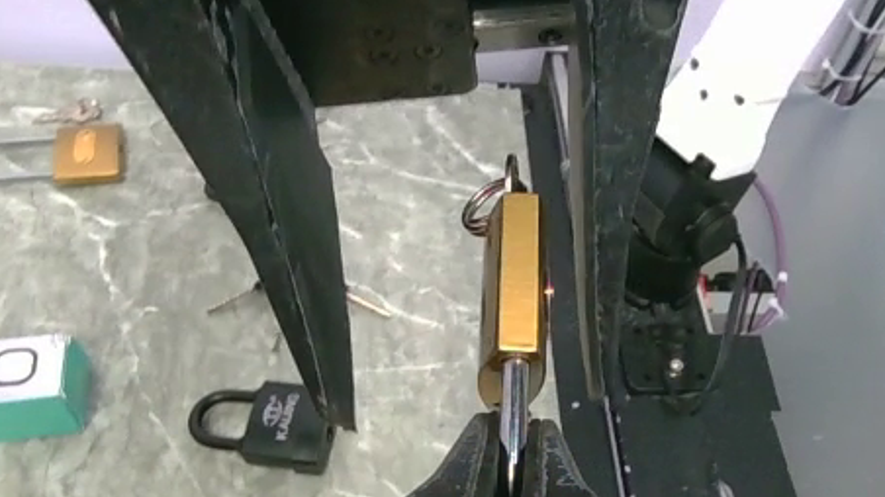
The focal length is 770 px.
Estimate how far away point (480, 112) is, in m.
0.692
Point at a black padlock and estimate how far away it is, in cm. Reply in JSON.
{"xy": [286, 433], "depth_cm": 46.2}
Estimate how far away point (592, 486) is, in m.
0.502
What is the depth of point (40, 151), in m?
0.591
